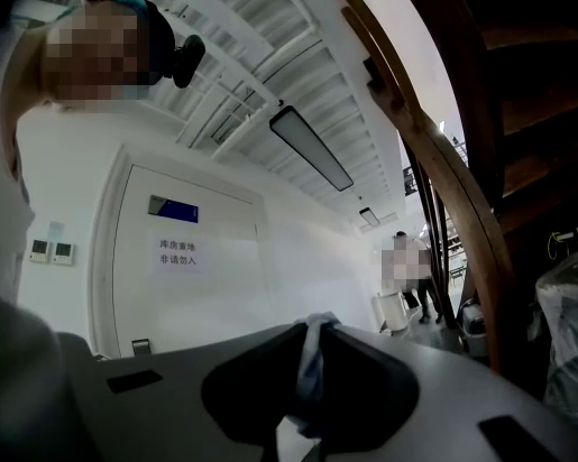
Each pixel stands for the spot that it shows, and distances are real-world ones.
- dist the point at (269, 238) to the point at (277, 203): 0.46 metres
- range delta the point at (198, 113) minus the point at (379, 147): -0.77 metres
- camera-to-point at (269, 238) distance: 1.41 metres
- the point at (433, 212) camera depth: 1.10 metres
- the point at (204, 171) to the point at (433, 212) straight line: 1.81 metres
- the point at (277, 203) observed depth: 1.71 metres
